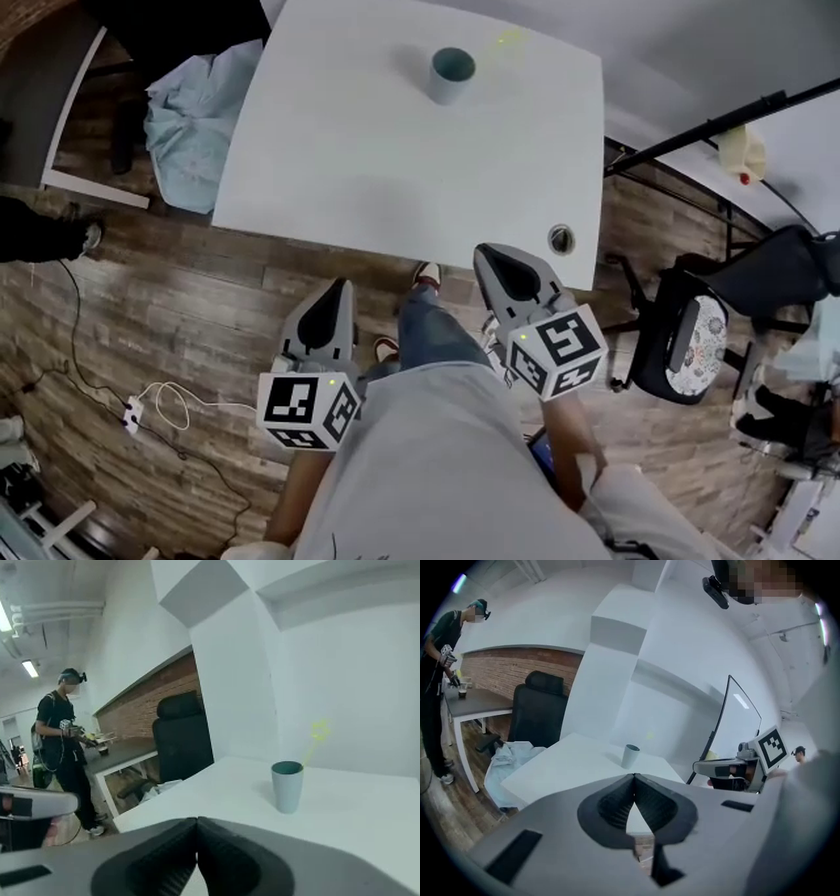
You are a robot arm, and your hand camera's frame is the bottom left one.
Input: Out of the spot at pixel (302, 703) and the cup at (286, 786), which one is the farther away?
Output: The spot at pixel (302, 703).
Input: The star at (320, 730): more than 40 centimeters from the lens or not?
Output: Yep.
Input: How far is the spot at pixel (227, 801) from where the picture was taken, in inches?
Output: 19.3 inches.
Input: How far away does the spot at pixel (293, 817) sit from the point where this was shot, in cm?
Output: 36.2 centimeters.
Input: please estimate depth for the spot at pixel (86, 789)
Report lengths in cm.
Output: 130.1 centimeters.
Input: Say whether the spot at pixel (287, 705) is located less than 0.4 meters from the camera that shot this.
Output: Nope.
